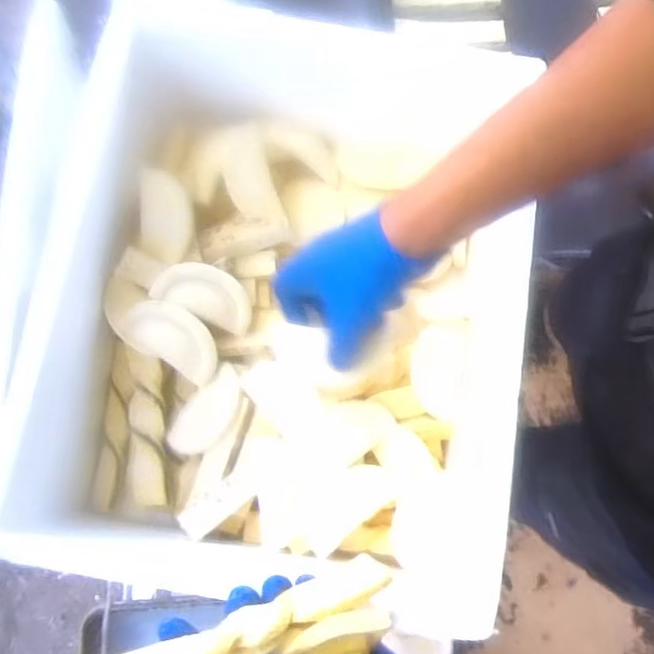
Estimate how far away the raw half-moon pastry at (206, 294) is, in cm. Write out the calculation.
Edge pixels: (156, 277), (251, 321)
Real size ≈ 8.9 cm
Apparent size = √((251 − 156)² + (321 − 277)²) = 105 px
Focal length ≈ 590 px
Depth = focal length × real size / apparent size = 590 × 8.9 / 105 = 50.0 cm
